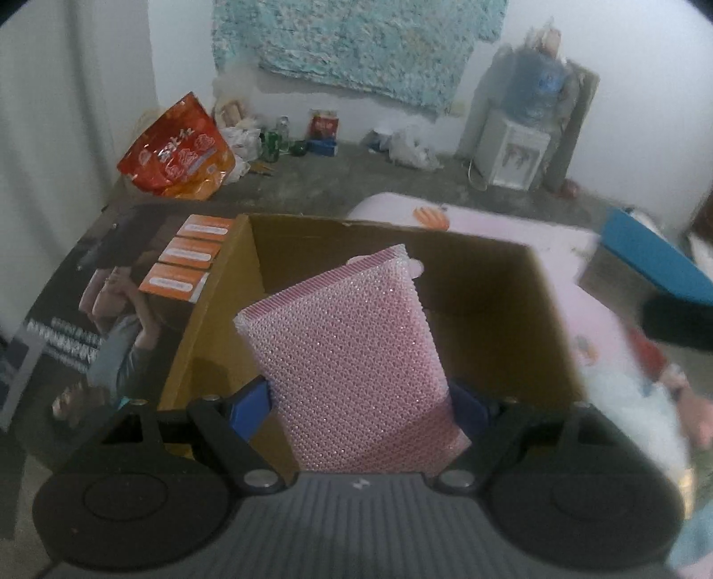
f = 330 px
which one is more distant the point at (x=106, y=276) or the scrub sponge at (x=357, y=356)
The point at (x=106, y=276).
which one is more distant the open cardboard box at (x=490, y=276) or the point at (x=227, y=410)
The open cardboard box at (x=490, y=276).
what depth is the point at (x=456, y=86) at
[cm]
Approx. 133.2 centimeters.
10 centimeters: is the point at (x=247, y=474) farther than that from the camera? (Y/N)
N.
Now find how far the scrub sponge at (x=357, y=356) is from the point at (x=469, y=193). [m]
Approx. 1.536 meters.
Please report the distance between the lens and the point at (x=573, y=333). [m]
Approx. 0.395 meters.
